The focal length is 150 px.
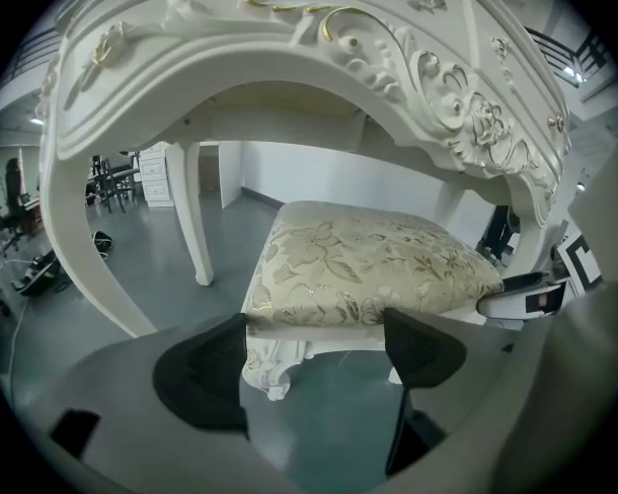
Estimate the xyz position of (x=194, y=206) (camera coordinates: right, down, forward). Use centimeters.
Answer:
(-36.1, -12.5, 40.7)

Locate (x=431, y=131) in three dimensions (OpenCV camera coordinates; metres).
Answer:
(0.078, -0.074, 0.066)

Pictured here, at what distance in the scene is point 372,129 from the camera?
0.970ft

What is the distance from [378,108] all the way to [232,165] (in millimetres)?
1770

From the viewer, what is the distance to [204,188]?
178.0cm

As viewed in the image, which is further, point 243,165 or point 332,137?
point 243,165

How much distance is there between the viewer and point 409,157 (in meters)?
0.333

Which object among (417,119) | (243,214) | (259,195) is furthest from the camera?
(259,195)

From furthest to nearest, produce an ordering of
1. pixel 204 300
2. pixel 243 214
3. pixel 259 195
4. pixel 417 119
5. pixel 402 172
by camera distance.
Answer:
pixel 259 195 → pixel 243 214 → pixel 402 172 → pixel 204 300 → pixel 417 119

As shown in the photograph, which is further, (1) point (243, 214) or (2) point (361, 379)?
(1) point (243, 214)

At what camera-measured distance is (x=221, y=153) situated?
112.9cm

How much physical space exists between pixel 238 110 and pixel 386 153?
377 millimetres

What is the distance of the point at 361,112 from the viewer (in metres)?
0.243

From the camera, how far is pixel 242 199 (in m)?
1.624

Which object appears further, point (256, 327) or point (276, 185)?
point (276, 185)

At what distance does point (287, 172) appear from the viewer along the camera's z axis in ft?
4.062

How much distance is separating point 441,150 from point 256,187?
1750 mm

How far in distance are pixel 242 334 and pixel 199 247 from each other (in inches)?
20.60

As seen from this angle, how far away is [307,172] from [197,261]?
3.168 ft

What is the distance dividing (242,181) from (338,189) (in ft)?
4.428

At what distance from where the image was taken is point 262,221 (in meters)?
1.187

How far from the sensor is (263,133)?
11.70 inches

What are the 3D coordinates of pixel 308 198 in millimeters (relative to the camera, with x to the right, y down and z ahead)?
(-5, -380, 1169)
